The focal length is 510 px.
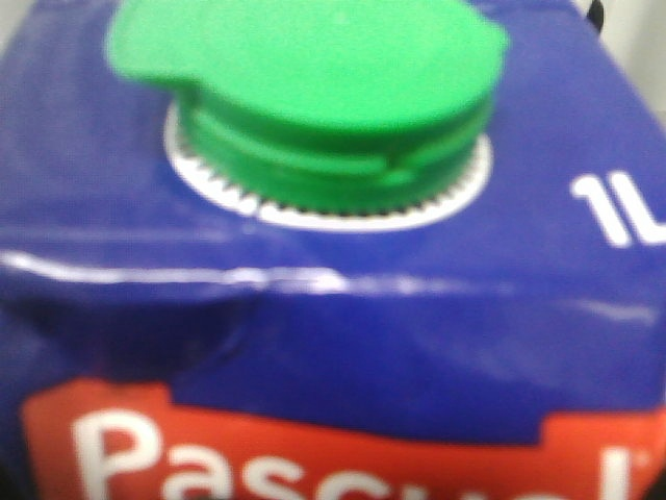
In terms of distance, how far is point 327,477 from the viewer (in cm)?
5.7

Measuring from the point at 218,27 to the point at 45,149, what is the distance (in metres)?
0.03

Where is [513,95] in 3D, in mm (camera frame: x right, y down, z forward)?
(25, -18, 71)

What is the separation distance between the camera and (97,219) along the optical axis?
0.175 ft

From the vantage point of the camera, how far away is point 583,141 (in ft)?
0.21

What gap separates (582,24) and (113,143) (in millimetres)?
75

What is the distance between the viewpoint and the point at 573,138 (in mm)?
66

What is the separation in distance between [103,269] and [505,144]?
0.158 ft

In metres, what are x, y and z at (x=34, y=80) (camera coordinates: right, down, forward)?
(-0.041, -0.020, 0.071)

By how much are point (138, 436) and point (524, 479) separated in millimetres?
43

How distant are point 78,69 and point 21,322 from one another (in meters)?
0.04

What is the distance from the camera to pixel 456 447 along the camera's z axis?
0.06 meters

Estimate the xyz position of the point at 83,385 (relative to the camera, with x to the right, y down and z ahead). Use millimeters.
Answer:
(-27, 17, 55)

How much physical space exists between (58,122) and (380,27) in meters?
0.04

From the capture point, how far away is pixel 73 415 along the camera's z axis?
57 millimetres

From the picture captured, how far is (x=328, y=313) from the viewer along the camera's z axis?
0.165 feet

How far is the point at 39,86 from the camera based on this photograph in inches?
2.77

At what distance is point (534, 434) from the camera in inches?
2.24
